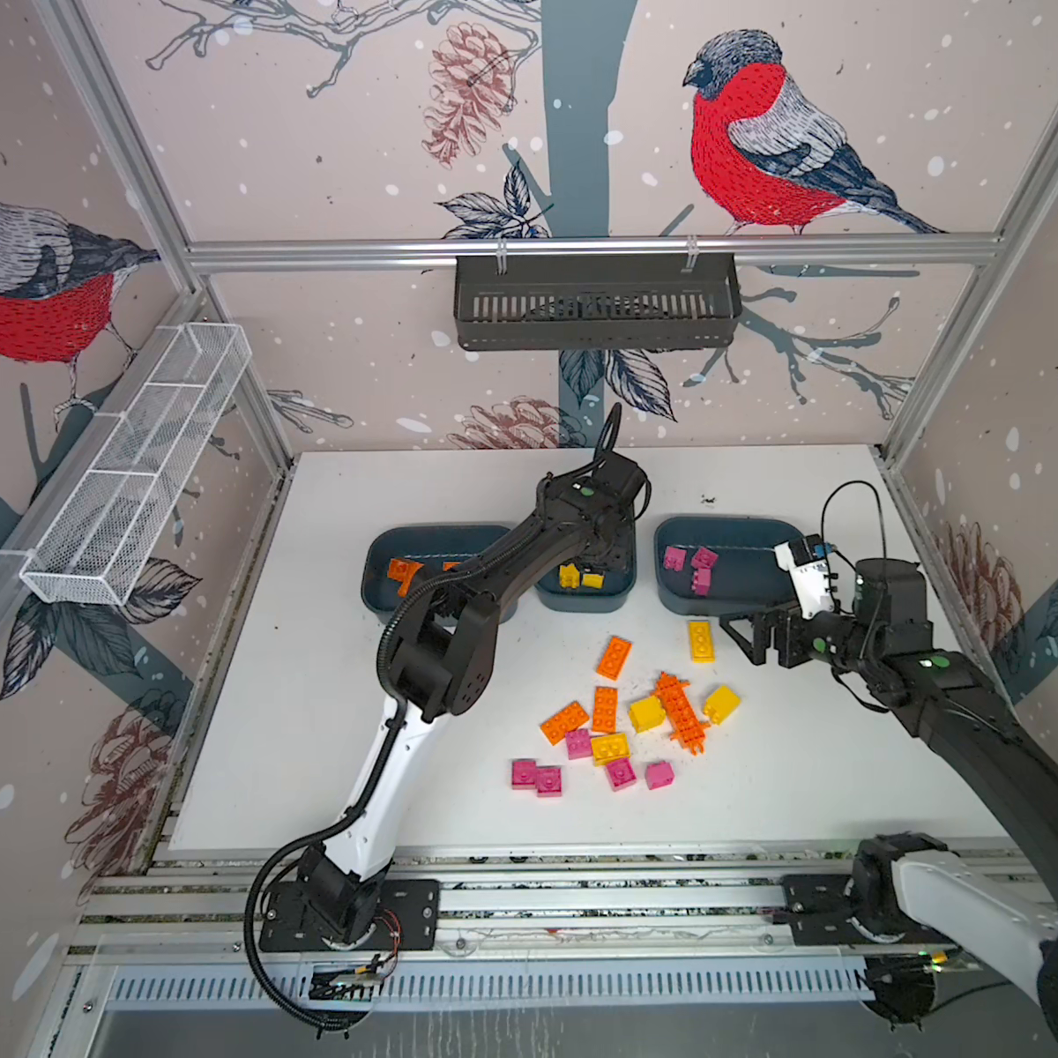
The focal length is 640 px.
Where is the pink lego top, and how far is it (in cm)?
(704, 560), 106.1 cm
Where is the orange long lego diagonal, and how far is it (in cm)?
(572, 717), 89.9 cm
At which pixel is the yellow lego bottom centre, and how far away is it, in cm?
(613, 748), 87.2 cm
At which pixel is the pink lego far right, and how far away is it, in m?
(659, 774), 0.844 m
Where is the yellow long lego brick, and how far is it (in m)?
(701, 635), 0.984 m
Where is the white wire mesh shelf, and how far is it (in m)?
(108, 534), 0.729 m
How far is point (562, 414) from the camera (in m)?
1.24
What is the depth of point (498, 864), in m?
0.81
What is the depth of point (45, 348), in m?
0.73
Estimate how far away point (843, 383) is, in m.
1.18
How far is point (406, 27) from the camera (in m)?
0.79
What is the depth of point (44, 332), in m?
0.74
